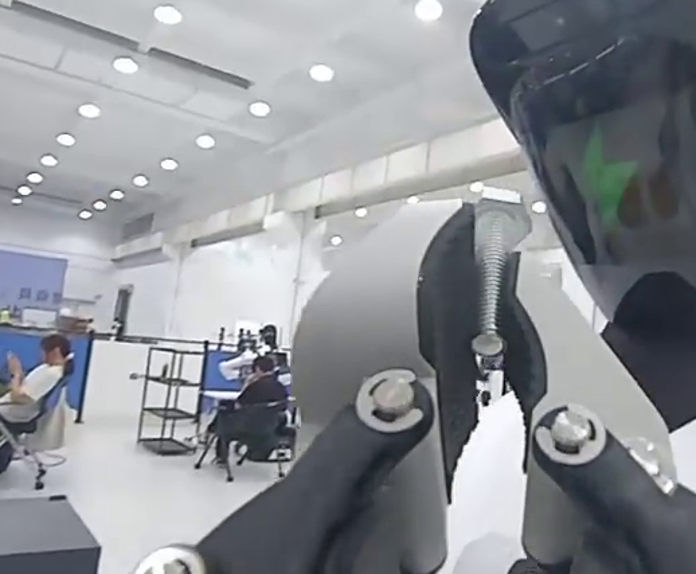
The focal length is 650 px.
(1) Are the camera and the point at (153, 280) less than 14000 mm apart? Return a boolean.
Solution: True
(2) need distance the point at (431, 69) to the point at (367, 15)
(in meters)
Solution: 0.894 m.
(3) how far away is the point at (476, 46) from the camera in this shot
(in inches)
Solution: 13.8 in.
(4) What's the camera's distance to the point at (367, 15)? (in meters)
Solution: 5.404 m.
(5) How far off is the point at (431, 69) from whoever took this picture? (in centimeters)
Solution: 600.1 cm.
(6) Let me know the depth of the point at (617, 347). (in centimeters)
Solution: 36.3 cm.
